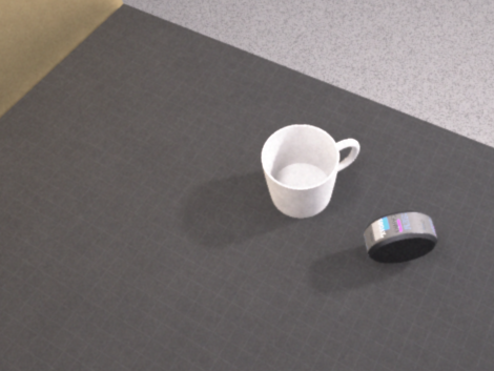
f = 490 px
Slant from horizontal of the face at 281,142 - 87 degrees
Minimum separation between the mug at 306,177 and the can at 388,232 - 0.068 metres
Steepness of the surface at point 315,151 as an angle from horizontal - 86 degrees
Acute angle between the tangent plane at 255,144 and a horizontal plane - 0 degrees
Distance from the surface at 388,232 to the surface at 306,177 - 0.168 metres
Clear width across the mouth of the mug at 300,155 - 0.094 metres
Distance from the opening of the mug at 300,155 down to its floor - 0.082 metres
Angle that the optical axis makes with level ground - 59 degrees
